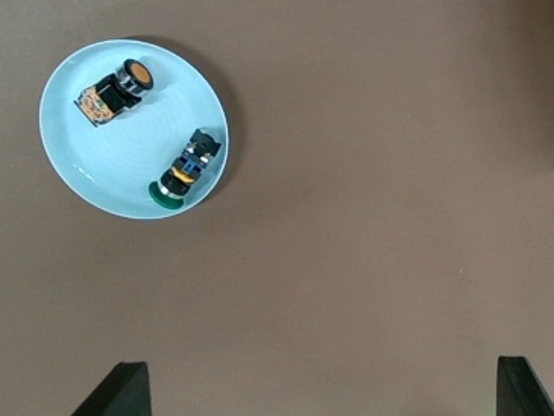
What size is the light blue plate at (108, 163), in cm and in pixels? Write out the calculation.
Actual size ≈ 18.4 cm
Edges: (40, 129), (226, 129)
Size in pixels = 226 − 40 = 186 px
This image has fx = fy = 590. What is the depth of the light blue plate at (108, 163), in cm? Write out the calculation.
Distance = focal length × actual size ÷ size in pixels = 590 × 18.4 ÷ 186 = 58.4 cm
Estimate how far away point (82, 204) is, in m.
0.621
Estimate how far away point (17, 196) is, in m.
0.618
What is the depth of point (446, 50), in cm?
56.5
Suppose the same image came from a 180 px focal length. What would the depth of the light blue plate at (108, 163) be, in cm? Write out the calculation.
Distance = focal length × actual size ÷ size in pixels = 180 × 18.4 ÷ 186 = 17.8 cm
